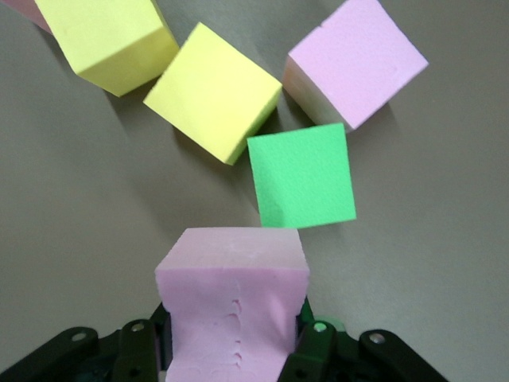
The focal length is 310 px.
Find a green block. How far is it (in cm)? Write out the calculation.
Pixel: (301, 167)
Endpoints: (295, 130), (310, 226)
Span in the image = sqrt((310 - 295)^2 + (226 - 130)^2) = 97 px
Real span ≈ 6.0 cm
Distance from the camera = focal length * real span / span in the image = 310 * 6.0 / 97 = 19.2 cm
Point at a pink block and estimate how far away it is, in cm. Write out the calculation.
Pixel: (232, 284)
Endpoints: (163, 304), (301, 304)
Span in the image = 301 - 163 = 138 px
Real span ≈ 5.7 cm
Distance from the camera = focal length * real span / span in the image = 310 * 5.7 / 138 = 12.8 cm
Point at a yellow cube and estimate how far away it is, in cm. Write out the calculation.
Pixel: (215, 95)
Endpoints: (186, 133), (244, 56)
Span in the image = sqrt((244 - 186)^2 + (133 - 56)^2) = 96 px
Real span ≈ 5.8 cm
Distance from the camera = focal length * real span / span in the image = 310 * 5.8 / 96 = 18.7 cm
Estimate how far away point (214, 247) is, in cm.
14.0
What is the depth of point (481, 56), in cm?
24.3
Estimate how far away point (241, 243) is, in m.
0.143
